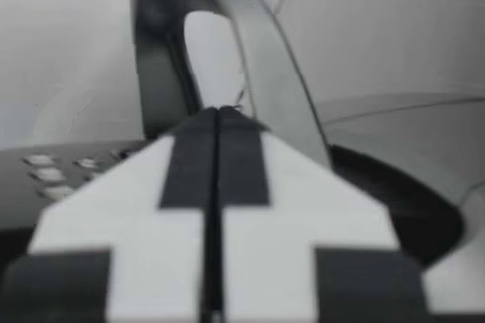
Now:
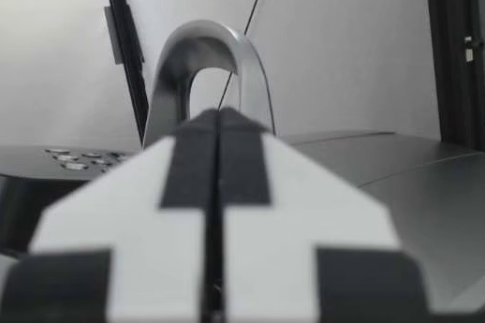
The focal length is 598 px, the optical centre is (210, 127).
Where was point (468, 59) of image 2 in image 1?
out of view
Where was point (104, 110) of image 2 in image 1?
[127, 57]
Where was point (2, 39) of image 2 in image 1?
out of view
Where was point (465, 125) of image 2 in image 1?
out of view
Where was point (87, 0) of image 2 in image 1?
out of view
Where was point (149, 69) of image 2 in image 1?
hidden
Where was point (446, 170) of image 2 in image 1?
out of view
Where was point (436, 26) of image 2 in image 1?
out of view
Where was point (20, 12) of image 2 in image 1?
out of view
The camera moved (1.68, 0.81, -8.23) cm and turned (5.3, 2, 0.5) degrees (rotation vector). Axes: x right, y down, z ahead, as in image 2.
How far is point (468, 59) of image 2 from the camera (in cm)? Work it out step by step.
Same point in image 1: out of view, so can't triangulate
Depth ≈ 34.2 cm
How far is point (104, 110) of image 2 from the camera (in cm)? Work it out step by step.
Same point in image 1: (127, 57)
Lens distortion: small
Without the rotation = (127, 57) rotated by (-5.3, -2, -0.5) degrees = (106, 113)
Parallax in y = 113 − 110 = 3 px, too small to triangulate
Depth ≈ 91.7 cm
